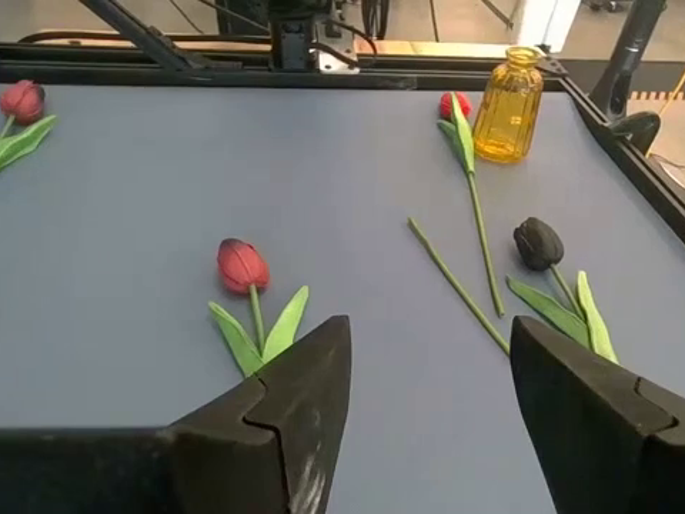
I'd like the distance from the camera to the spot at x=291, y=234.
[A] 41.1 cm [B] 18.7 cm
A

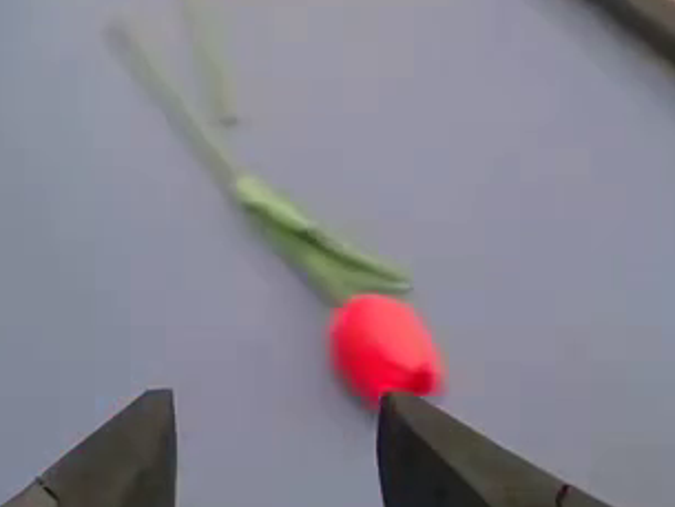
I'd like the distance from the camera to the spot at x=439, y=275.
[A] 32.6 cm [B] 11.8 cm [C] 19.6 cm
A

